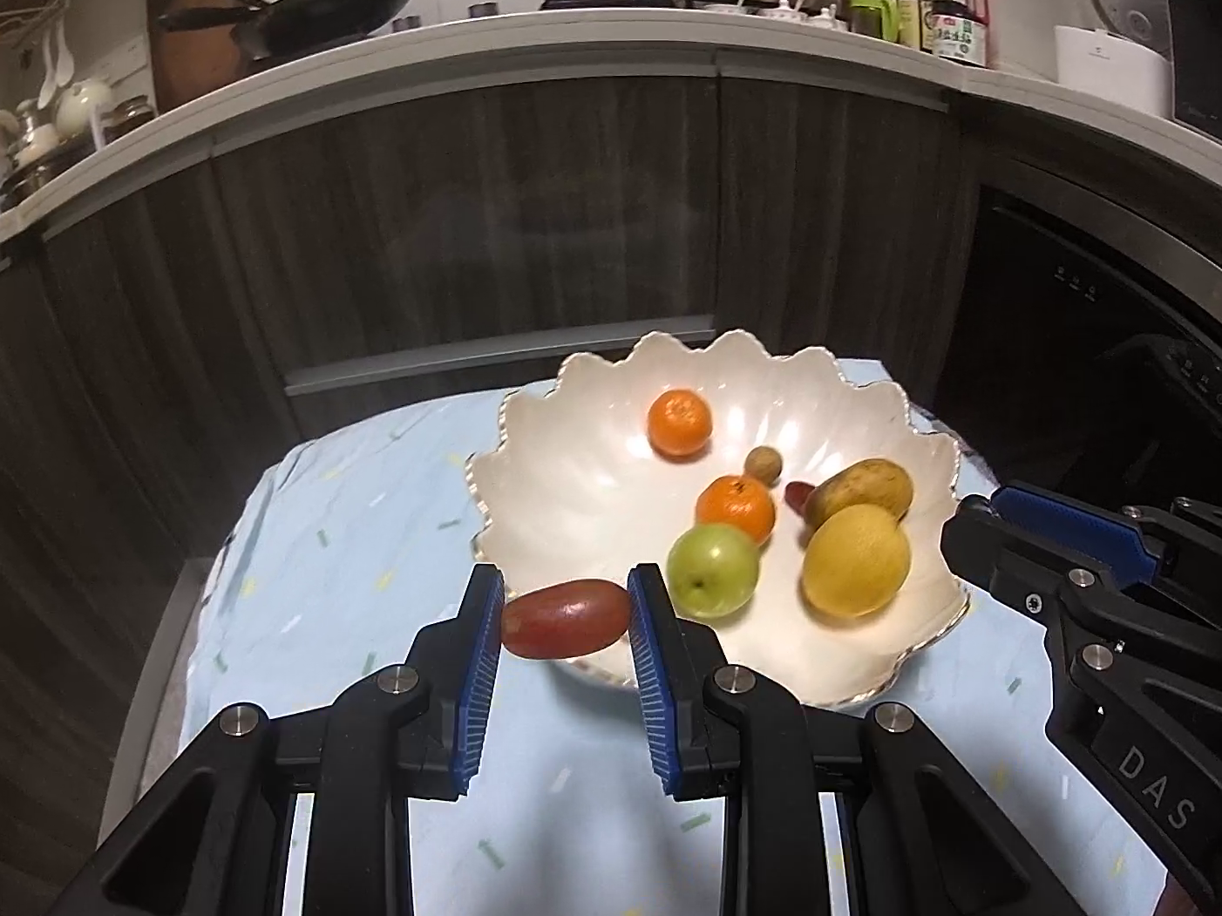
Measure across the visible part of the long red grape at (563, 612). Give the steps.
True size: about 1.7 cm
Edges: (558, 584), (573, 658)
Size in the image = sqrt((573 - 558)^2 + (658 - 584)^2) = 76 px
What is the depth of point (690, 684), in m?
0.07
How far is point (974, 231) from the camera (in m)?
0.55
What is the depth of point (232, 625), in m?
0.27
